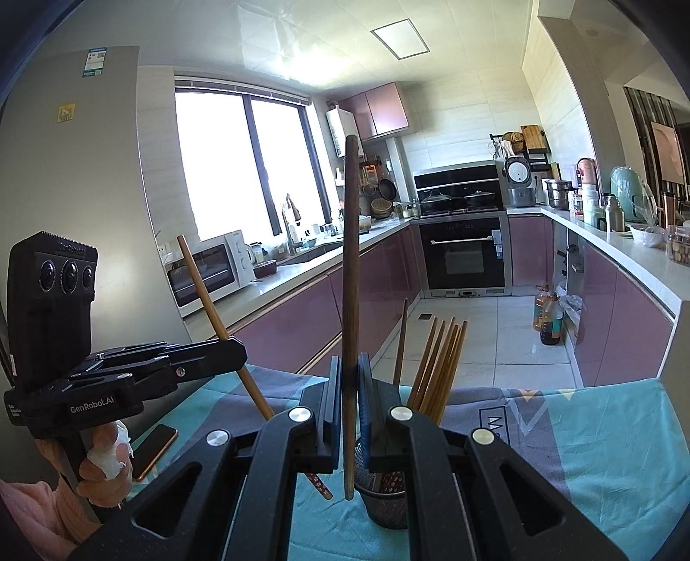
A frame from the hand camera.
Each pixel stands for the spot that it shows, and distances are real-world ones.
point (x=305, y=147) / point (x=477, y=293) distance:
214 cm
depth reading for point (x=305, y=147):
223 cm
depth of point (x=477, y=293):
228 cm
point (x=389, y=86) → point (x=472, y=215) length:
160 cm
